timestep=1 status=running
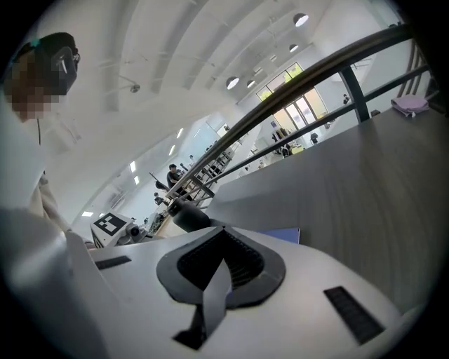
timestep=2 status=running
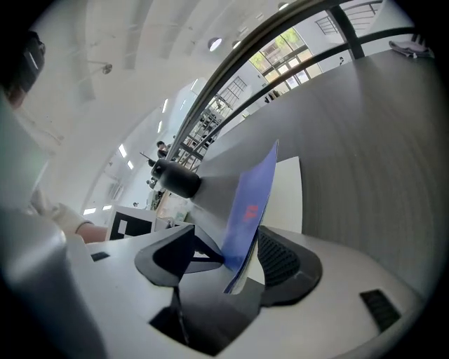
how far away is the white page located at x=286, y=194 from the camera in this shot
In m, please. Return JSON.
{"value_m": 0.16}
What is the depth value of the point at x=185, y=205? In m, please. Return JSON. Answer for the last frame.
{"value_m": 0.45}
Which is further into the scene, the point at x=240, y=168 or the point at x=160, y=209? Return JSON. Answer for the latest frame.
{"value": "point at x=160, y=209"}
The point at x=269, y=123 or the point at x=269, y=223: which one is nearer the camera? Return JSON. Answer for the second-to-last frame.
{"value": "point at x=269, y=223"}
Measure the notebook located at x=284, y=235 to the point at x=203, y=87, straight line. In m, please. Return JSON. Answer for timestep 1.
{"value_m": 5.79}
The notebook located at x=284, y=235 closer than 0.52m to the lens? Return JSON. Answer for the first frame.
{"value": true}
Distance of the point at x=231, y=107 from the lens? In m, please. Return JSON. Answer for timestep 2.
{"value_m": 4.58}
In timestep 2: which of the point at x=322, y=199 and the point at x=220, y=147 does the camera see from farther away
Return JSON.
{"value": "point at x=220, y=147"}
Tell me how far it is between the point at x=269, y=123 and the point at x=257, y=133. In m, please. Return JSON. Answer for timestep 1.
{"value_m": 1.30}
